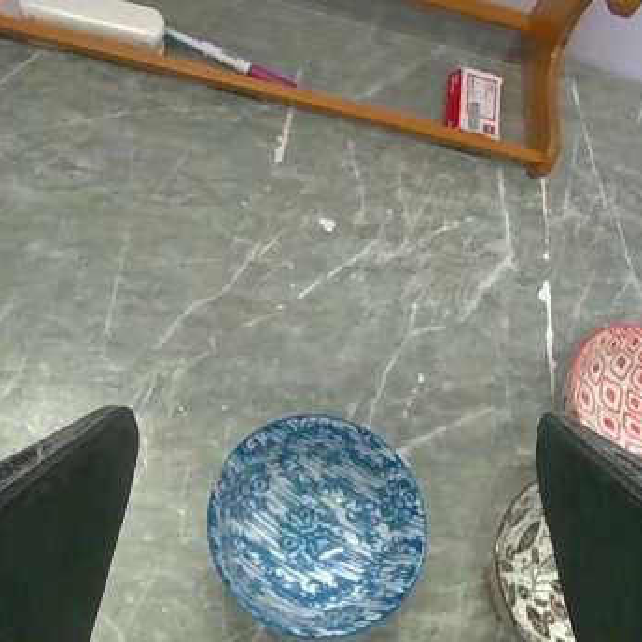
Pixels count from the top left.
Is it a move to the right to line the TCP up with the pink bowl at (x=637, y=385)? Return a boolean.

true

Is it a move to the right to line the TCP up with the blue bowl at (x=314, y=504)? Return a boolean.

false

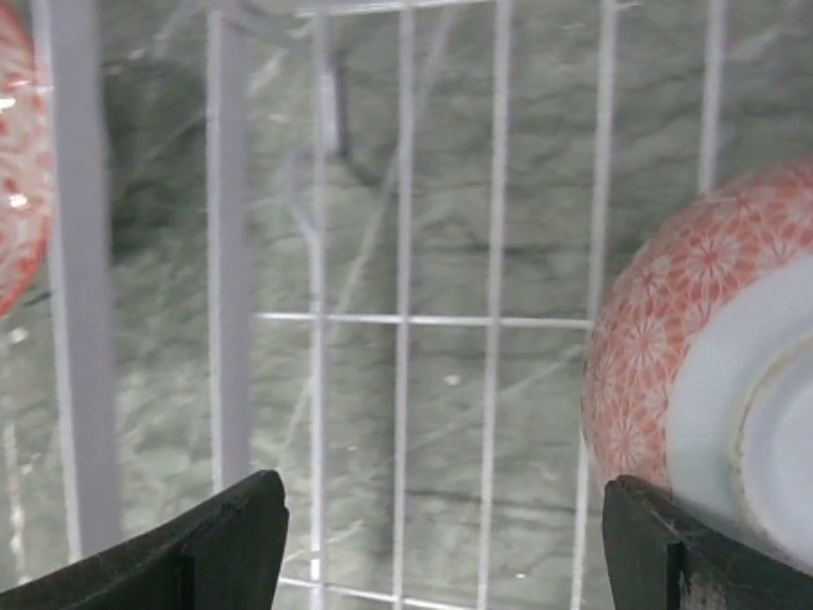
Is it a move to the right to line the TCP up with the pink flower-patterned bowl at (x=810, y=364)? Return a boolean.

true

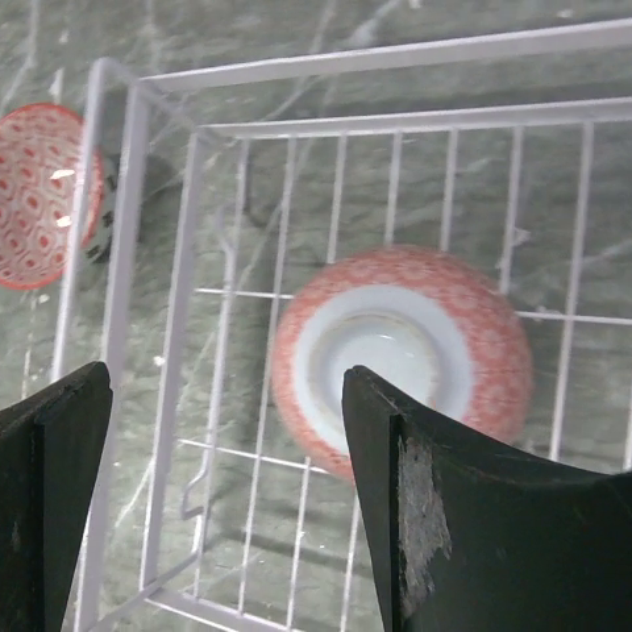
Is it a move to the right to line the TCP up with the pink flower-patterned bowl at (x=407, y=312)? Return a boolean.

true

